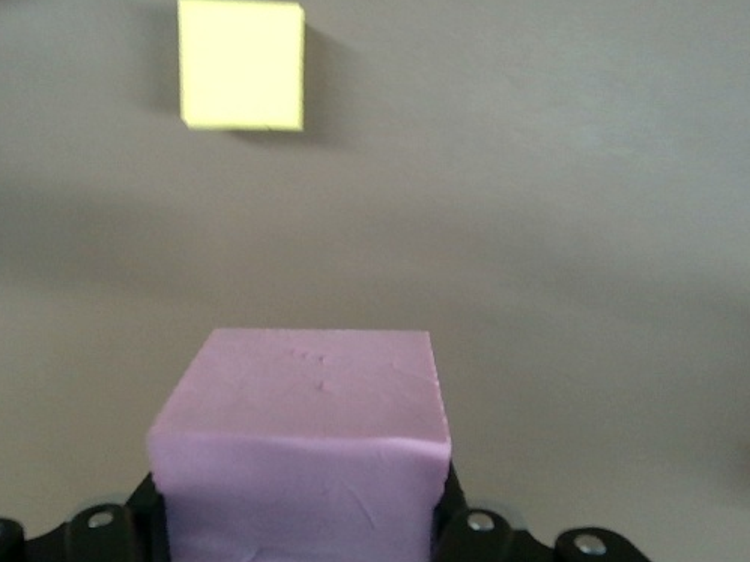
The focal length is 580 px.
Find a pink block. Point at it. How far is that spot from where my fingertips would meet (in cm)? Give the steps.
Where the fingertips would meet: at (309, 483), depth ≈ 16.4 cm
Pink block: at (299, 445), depth ≈ 11.8 cm
Forward = object depth − fingertip depth = 11.8 − 16.4 = -4.6 cm
Right of the fingertips ≈ 0.1 cm
Down from the fingertips ≈ -2.5 cm
Straight-line distance = √(forward² + right² + down²) = √((-4.6)² + 0.1² + (-2.5)²) = 5.2 cm
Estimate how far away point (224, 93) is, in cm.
29.7
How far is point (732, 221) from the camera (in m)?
0.420
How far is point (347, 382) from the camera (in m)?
0.139
